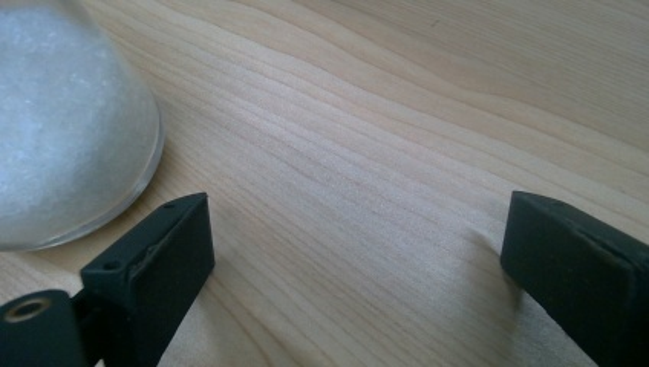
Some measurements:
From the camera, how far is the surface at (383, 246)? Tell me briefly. Somewhere near 134 mm.
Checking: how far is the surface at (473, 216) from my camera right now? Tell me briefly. Close to 141 mm.
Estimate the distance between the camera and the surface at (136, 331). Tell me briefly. Depth: 61 mm.
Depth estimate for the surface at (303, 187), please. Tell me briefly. Estimated at 148 mm.
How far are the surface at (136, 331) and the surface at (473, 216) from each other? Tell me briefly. That's roughly 127 mm.
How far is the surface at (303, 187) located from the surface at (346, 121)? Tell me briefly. Roughly 42 mm in a straight line.
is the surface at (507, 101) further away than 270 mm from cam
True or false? false
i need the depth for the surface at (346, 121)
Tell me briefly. Depth: 166 mm.
